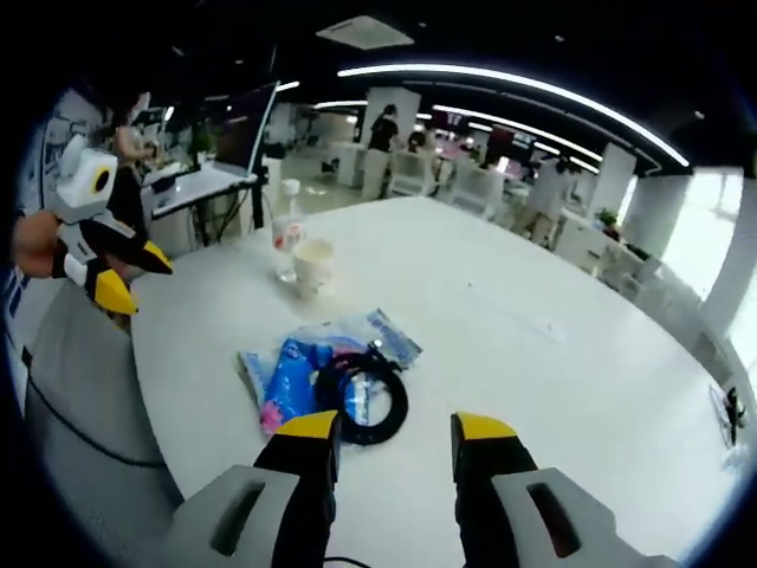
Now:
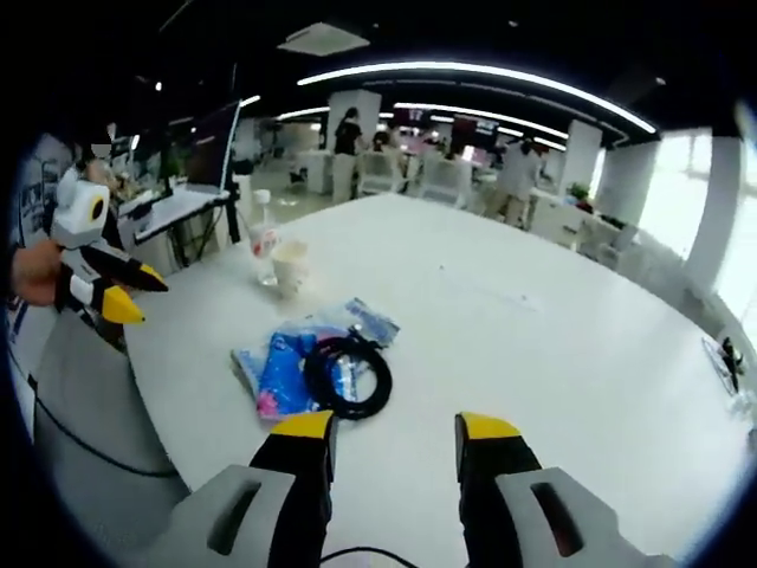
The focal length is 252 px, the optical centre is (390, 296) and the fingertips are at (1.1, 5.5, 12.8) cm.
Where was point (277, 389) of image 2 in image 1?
[283, 402]
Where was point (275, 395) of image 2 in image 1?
[280, 408]
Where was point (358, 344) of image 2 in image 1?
[377, 363]
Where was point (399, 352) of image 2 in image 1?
[419, 373]
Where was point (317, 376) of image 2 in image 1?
[329, 393]
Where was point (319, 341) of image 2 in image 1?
[336, 355]
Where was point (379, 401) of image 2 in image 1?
[392, 426]
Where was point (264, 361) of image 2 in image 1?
[273, 367]
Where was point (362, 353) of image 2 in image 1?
[379, 372]
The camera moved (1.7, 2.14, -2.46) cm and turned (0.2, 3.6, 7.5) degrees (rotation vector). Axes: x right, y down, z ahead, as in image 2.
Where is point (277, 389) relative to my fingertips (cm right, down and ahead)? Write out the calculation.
In image 1: (283, 402)
Lens distortion: too large to triangulate
Depth: about 24.8 cm
Right of the camera: about -12.7 cm
Down from the camera: about 10.5 cm
From the fingertips = (right, down, depth) - fingertips = (-12.7, 10.5, 24.8) - (1.1, 5.5, 12.8) = (-13.8, 5.0, 12.0) cm
Would the fingertips close on that exact spot? no
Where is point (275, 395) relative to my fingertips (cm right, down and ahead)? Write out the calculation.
In image 1: (280, 408)
Lens distortion: too large to triangulate
Depth: about 24.1 cm
Right of the camera: about -12.7 cm
Down from the camera: about 11.0 cm
From the fingertips = (right, down, depth) - fingertips = (-12.7, 11.0, 24.1) - (1.1, 5.5, 12.8) = (-13.8, 5.5, 11.3) cm
Would the fingertips close on that exact spot? no
